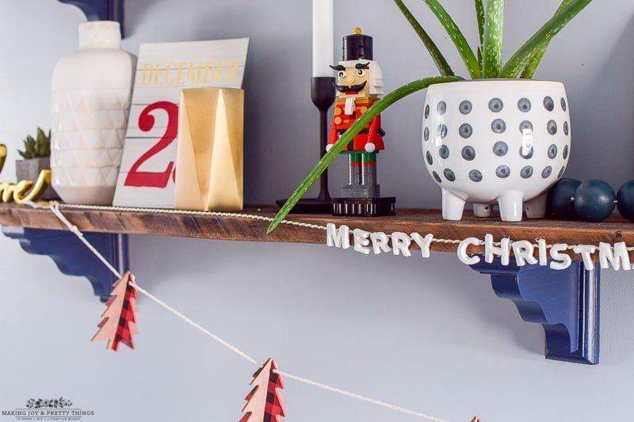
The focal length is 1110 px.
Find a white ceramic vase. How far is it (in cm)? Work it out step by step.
Location: (90, 114)
Edge pixels: (79, 203), (101, 20)
Size in the image = √((101 - 79)² + (203 - 20)²) = 184 px
Physical size ≈ 21.3 cm
Depth = focal length × physical size / size in the image = 1110 × 21.3 / 184 = 128.5 cm
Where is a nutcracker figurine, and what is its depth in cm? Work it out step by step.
Location: (370, 137)
Edge pixels: (356, 29), (362, 214)
Size in the image = √((362 - 356)² + (214 - 29)²) = 185 px
Physical size ≈ 18.2 cm
Depth = focal length × physical size / size in the image = 1110 × 18.2 / 185 = 109.2 cm
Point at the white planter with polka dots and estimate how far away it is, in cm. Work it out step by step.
Location: (495, 144)
Edge pixels: (424, 157), (570, 131)
Size in the image = √((570 - 424)² + (157 - 131)²) = 148 px
Physical size ≈ 13.2 cm
Depth = focal length × physical size / size in the image = 1110 × 13.2 / 148 = 99.0 cm
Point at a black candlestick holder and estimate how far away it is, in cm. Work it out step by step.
Location: (322, 104)
Edge pixels: (314, 212), (325, 76)
Size in the image = √((325 - 314)² + (212 - 76)²) = 136 px
Physical size ≈ 14.3 cm
Depth = focal length × physical size / size in the image = 1110 × 14.3 / 136 = 116.7 cm
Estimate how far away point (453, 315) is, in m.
1.172
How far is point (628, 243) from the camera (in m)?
0.914
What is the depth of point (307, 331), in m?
1.276
